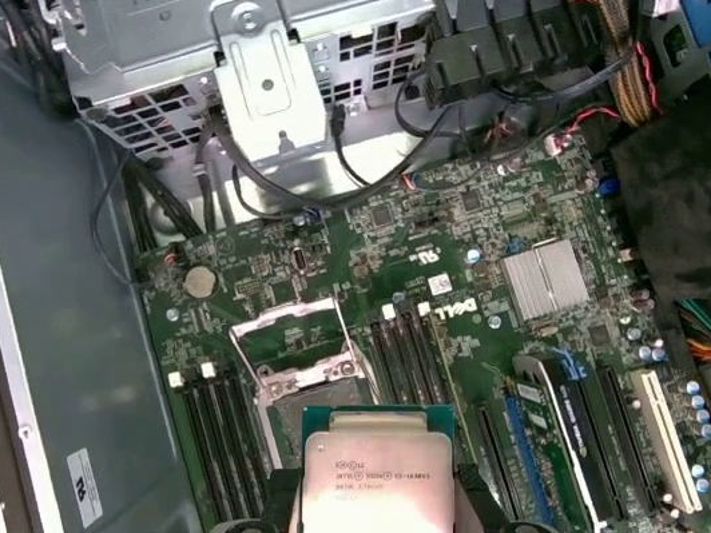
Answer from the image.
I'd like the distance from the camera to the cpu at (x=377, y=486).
The camera sees the cpu at (x=377, y=486) at a depth of 144 millimetres.
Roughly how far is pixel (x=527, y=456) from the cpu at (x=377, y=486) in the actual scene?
Between pixel (x=527, y=456) and the cpu at (x=377, y=486), the distance is 209 millimetres.
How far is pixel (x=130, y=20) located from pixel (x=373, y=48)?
In the real scene, pixel (x=130, y=20) and pixel (x=373, y=48) are separated by 130 millimetres, point to point.
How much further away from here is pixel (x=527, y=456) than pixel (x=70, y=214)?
Taking pixel (x=70, y=214) as the reference, pixel (x=527, y=456) is farther away by 44 millimetres.
